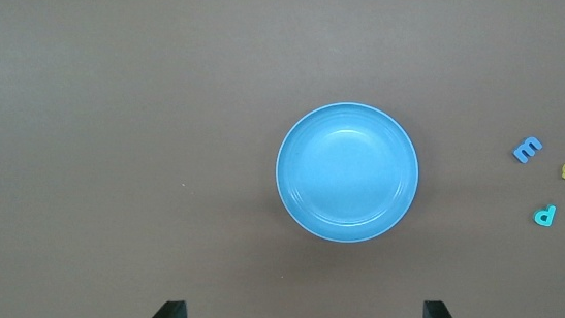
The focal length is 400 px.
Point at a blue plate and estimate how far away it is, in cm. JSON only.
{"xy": [347, 171], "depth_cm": 57.2}
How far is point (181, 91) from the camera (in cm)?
57.1
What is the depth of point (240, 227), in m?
0.59
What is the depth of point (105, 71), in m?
0.57
